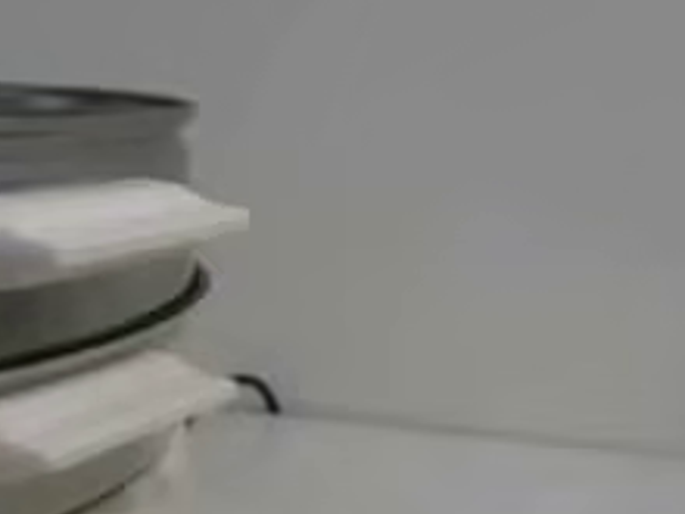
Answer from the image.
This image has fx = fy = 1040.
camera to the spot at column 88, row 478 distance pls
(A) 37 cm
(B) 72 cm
A
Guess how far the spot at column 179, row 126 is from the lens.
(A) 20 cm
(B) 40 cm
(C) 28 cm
B
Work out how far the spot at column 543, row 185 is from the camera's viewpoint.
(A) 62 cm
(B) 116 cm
A
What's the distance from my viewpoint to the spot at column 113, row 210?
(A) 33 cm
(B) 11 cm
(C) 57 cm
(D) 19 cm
A
